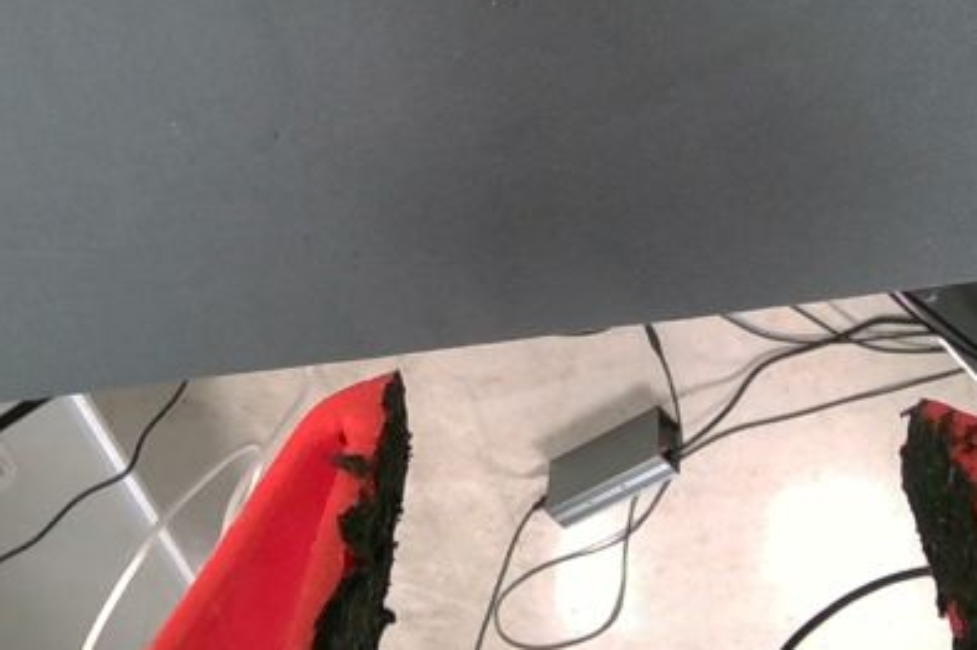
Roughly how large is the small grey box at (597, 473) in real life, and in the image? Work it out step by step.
Actual span ≈ 22.9 cm
Edges: (548, 497), (678, 436)
Span in the image = sqrt((678 - 548)^2 + (497 - 436)^2) = 144 px
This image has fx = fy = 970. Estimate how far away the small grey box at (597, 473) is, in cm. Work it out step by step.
Depth = focal length * actual span / span in the image = 970 * 22.9 / 144 = 154.3 cm
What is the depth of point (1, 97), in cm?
21.1
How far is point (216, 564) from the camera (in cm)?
7.3
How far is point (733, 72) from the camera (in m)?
0.20
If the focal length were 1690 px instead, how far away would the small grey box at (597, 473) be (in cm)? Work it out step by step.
Depth = focal length * actual span / span in the image = 1690 * 22.9 / 144 = 268.8 cm
